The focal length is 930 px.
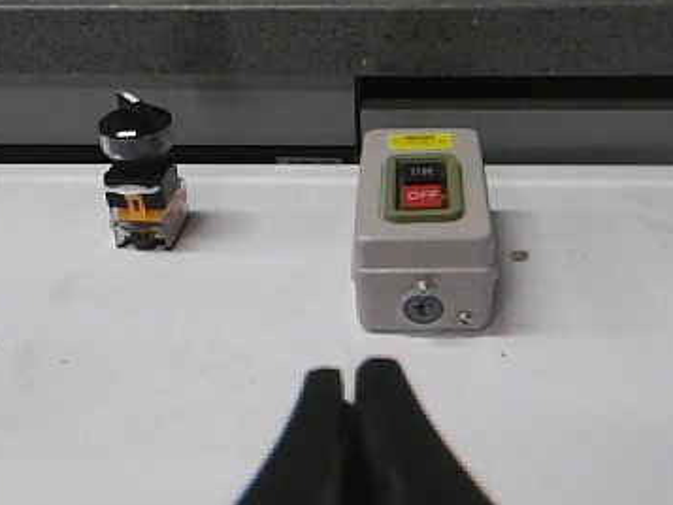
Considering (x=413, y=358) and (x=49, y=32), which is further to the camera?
(x=49, y=32)

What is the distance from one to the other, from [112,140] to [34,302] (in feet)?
0.269

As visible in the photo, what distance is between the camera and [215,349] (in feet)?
1.308

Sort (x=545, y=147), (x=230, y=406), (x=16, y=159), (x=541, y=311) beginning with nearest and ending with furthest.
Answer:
(x=230, y=406) → (x=541, y=311) → (x=545, y=147) → (x=16, y=159)

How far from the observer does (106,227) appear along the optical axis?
0.482m

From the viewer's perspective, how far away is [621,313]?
0.405 meters

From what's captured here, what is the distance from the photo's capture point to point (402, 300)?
387mm

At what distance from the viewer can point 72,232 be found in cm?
48.0

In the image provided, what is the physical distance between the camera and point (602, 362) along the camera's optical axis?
38.0cm

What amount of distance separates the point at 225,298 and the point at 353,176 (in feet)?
0.413

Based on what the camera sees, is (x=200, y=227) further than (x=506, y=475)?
Yes

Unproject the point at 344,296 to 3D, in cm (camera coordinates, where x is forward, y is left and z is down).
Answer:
(42.5, -0.3, 2.0)

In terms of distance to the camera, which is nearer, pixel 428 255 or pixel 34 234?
pixel 428 255

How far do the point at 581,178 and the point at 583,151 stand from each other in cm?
2.2

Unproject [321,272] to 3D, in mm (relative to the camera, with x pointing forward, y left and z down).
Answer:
(442, 7, 9)

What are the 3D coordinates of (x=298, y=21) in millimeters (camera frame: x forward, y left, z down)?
(475, 20, -120)

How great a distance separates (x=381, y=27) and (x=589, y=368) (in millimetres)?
204

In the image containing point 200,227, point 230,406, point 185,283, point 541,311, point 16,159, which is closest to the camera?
point 230,406

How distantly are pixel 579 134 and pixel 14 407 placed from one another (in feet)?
1.055

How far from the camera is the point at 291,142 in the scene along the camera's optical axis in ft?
1.760

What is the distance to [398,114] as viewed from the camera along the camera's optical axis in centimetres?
51.5

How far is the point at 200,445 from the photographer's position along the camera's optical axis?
0.353 meters

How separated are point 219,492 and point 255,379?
2.29 inches
